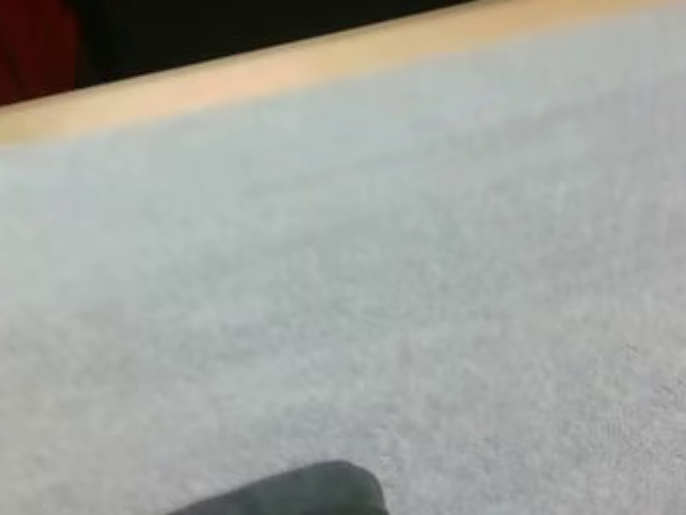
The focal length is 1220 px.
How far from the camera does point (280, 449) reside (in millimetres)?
403

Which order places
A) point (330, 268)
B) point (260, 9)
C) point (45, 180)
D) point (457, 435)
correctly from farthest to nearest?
point (260, 9)
point (45, 180)
point (330, 268)
point (457, 435)

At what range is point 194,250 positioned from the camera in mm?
484

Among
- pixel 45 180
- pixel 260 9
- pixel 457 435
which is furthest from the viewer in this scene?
pixel 260 9

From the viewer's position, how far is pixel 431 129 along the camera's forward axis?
1.695ft

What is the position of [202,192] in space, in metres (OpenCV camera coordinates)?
(-0.058, -0.027, 0.510)

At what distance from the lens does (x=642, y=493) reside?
1.199 ft

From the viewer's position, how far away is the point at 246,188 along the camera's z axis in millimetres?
508

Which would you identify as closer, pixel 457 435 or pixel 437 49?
pixel 457 435

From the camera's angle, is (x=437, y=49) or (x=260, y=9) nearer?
(x=437, y=49)

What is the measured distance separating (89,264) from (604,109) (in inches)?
8.60

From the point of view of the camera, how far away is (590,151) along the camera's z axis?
0.489 metres

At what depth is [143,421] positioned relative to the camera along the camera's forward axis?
0.423 meters

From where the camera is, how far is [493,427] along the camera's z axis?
39.5cm

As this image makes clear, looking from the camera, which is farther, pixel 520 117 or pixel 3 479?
pixel 520 117

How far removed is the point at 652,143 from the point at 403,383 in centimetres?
15.3

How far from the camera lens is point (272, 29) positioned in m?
1.136

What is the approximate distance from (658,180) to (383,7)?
68.1 cm

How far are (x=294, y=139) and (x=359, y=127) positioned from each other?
0.092 ft

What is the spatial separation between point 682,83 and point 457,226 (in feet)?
0.408

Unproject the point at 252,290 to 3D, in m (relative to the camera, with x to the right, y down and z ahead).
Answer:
(-0.034, 0.012, 0.461)

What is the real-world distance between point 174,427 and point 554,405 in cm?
12.8

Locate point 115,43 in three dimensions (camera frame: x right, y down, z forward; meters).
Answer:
(-0.207, -0.195, 1.148)
